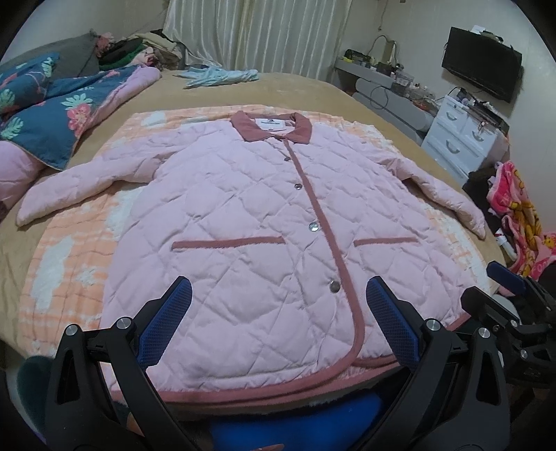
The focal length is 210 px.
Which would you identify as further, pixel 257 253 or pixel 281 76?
pixel 281 76

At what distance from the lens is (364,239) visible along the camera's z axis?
309 mm

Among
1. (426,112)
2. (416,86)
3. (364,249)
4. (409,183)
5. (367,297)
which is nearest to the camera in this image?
(367,297)

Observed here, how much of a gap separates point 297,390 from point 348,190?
1.155 ft

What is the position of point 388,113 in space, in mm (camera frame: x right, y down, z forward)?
(1029, -1000, 1612)

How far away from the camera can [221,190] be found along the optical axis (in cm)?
34.1

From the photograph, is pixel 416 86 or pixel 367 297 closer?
pixel 367 297

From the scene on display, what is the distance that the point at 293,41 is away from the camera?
2.010 meters

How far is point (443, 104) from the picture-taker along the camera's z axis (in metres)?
1.074

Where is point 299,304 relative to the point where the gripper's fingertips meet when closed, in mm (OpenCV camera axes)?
(25, 58, 94)

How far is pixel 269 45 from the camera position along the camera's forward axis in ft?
6.650

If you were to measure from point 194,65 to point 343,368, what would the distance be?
9.265ft

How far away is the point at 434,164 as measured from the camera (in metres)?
0.690

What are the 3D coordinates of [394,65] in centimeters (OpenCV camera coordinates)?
(140.0, -186.0, 174.9)

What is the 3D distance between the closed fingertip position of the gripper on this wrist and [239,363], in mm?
120

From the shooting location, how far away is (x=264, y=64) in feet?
7.278

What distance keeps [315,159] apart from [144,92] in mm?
1075

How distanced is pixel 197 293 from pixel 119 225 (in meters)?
0.205

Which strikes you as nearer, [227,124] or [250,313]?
[250,313]

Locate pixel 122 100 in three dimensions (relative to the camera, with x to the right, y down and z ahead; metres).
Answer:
(-0.731, -0.567, 0.685)

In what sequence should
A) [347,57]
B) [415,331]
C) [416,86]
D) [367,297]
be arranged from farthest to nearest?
[347,57] > [416,86] > [367,297] > [415,331]

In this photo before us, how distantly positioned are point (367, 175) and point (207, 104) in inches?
25.83

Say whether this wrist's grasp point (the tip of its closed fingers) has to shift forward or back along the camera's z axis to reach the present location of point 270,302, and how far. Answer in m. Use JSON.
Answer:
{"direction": "forward", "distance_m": 0.088}

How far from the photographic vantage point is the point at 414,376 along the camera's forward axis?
0.137 feet

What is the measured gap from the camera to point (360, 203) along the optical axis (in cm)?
37.8

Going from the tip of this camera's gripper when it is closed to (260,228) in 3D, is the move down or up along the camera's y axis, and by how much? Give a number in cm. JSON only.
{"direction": "up", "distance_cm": 2.4}

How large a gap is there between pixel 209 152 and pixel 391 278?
1.355 ft
